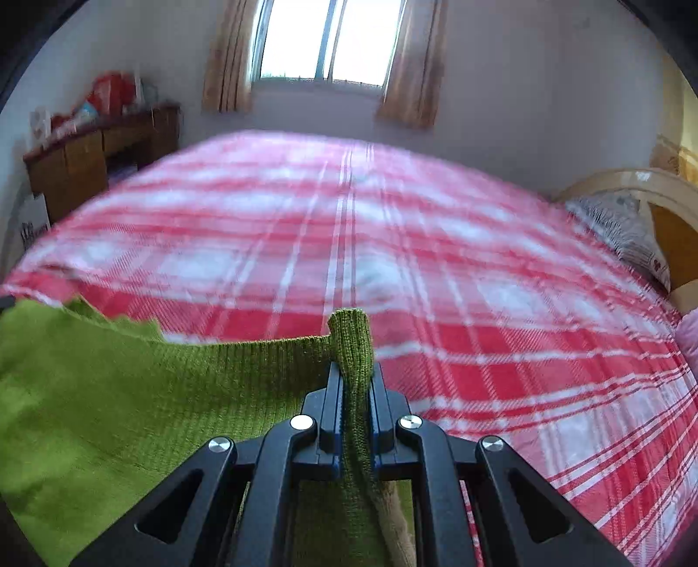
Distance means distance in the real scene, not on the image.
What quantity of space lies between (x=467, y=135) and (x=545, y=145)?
0.662m

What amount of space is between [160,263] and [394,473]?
0.258 metres

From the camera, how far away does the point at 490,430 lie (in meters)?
0.138

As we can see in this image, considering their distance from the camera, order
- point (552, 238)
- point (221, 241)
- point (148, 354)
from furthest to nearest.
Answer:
point (552, 238)
point (221, 241)
point (148, 354)

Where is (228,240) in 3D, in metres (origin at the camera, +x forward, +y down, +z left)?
(0.254, -0.063, 0.127)

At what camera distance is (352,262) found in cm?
25.2

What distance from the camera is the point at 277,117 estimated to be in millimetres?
1489

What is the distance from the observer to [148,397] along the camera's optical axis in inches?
4.35

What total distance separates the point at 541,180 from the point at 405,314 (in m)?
2.163

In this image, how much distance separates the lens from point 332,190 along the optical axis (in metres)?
0.407

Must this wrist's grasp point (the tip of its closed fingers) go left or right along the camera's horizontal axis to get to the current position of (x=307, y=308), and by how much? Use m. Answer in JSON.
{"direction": "left", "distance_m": 0.033}

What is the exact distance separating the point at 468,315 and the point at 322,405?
0.588 ft

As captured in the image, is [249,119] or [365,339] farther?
[249,119]

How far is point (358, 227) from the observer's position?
31.4 centimetres

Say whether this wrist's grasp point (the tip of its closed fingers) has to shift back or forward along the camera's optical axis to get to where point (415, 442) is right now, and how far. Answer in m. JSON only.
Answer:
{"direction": "back", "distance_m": 0.061}

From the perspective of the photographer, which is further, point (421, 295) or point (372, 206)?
point (372, 206)

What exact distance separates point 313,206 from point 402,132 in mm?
1611

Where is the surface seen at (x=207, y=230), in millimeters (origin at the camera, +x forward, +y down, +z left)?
(264, -79, 160)

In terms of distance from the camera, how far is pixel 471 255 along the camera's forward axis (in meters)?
0.314

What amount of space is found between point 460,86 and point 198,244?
1.904 m

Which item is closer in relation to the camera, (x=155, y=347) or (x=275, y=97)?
(x=155, y=347)

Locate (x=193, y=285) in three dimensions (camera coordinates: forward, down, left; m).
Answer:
(0.196, -0.012, 0.130)

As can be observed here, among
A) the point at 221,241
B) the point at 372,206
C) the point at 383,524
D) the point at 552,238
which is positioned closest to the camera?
the point at 383,524

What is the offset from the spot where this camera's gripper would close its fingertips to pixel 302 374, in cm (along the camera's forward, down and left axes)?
(0.3, 0.1, 2.6)

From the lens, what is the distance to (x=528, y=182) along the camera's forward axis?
1573 millimetres

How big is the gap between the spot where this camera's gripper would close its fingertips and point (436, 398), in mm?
61

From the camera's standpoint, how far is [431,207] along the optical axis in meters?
0.427
